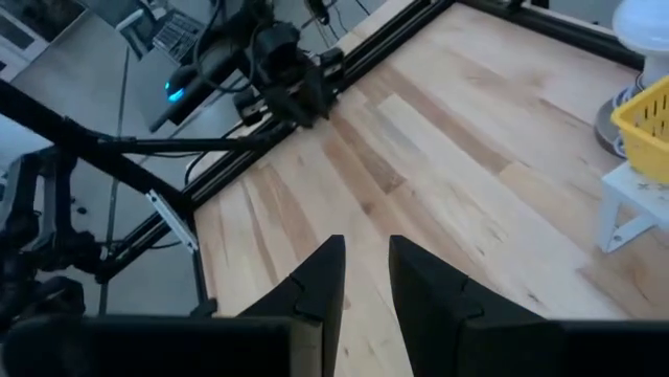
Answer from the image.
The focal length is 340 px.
**Question:** How far is the yellow bin seen at [640, 116] from where the fingertips are? A rough figure will do. Spell it out.
**Answer:** Twenty-five centimetres

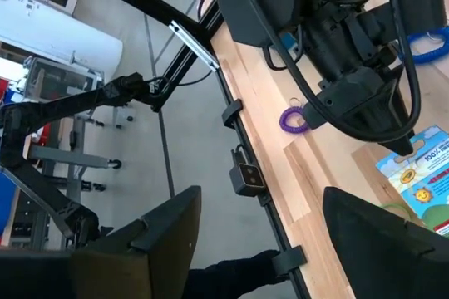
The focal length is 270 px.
**Question:** How far is the box seen at [446, 183] from where the fingertips are? A rough figure will do. Spell it out.
**Answer:** Twenty-three centimetres

